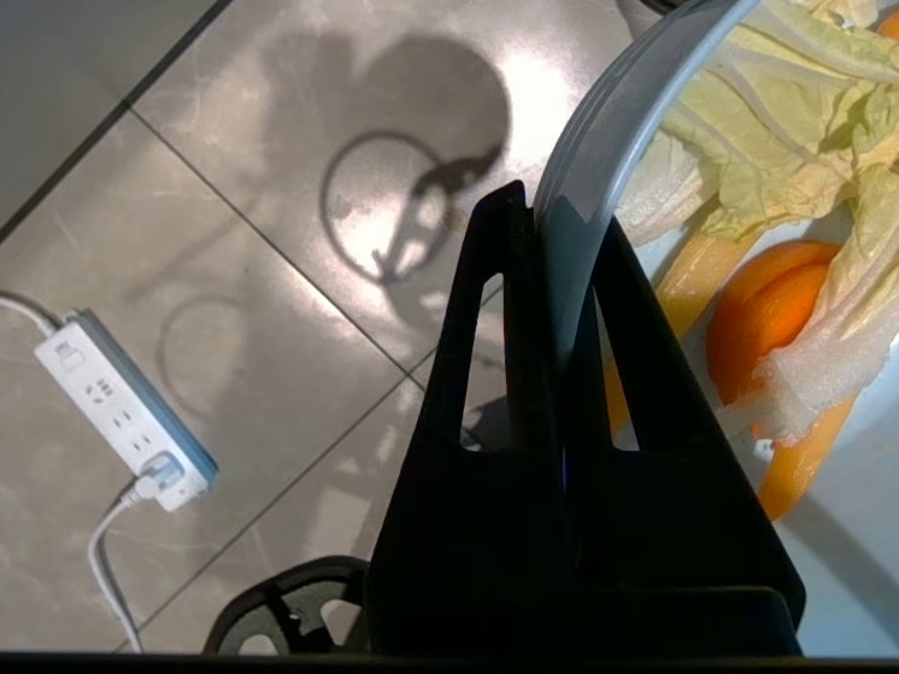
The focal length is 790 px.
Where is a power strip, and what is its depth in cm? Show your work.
Pixel: (83, 358)
Edge pixels: (59, 329), (197, 496)
Apparent size = √((197 - 59)² + (496 - 329)²) = 217 px
True size ≈ 21.1 cm
Distance = focal length × true size / apparent size = 790 × 21.1 / 217 = 76.8 cm
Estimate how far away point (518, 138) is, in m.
0.758
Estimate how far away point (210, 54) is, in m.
0.731
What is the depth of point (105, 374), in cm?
75.6
